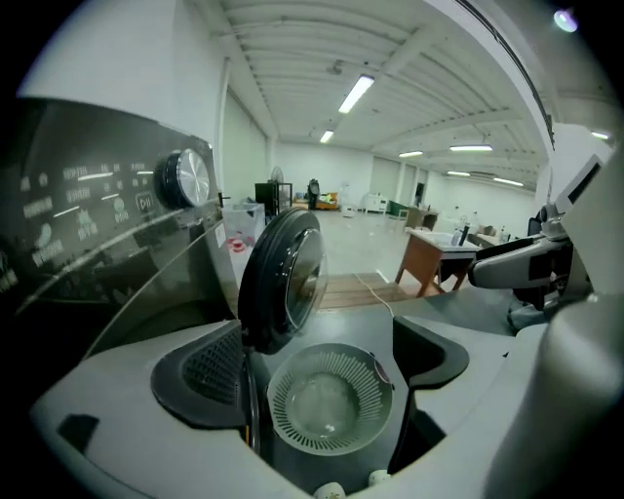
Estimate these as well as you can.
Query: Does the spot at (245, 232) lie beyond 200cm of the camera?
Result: no
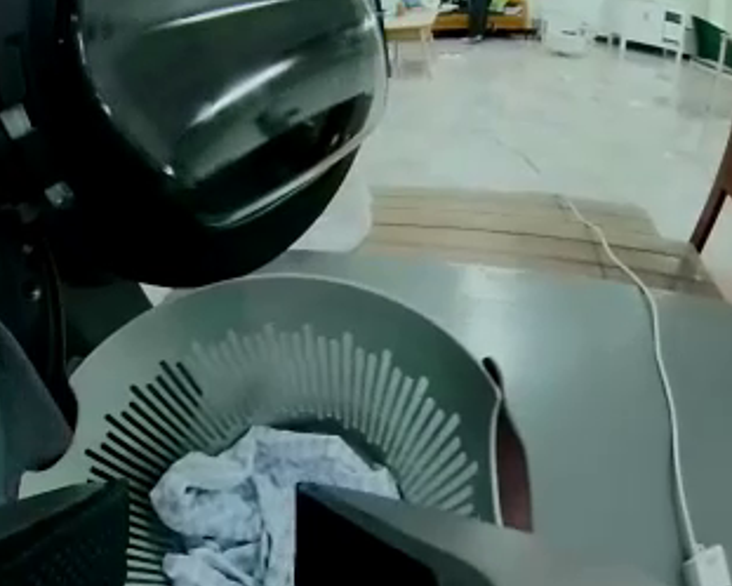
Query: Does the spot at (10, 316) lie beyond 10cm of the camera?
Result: yes
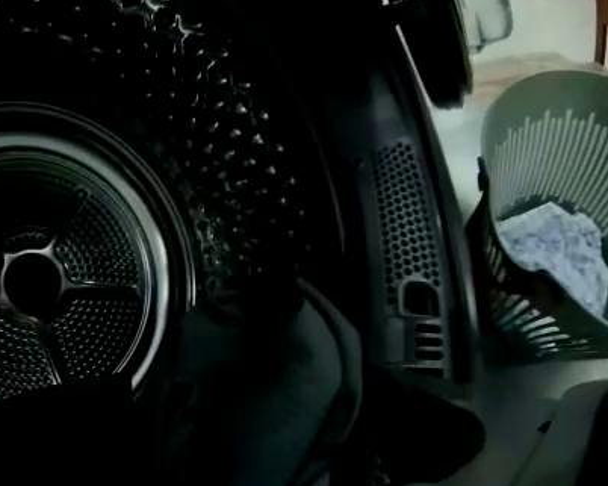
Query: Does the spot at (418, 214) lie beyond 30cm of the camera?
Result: no
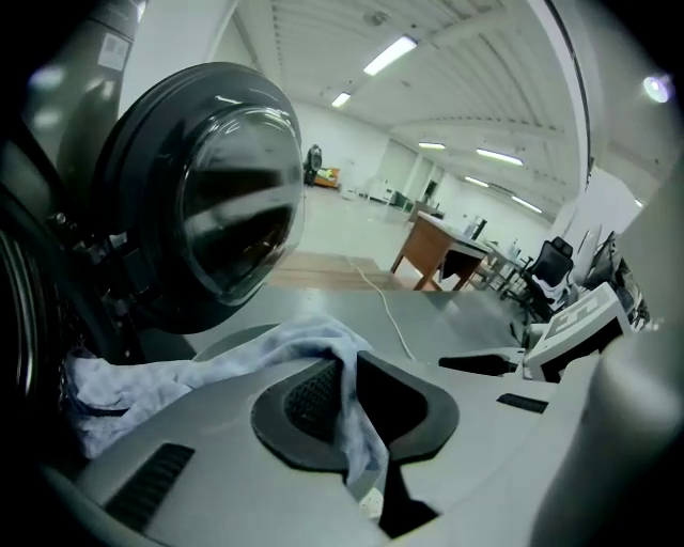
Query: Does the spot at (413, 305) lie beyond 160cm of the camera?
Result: no
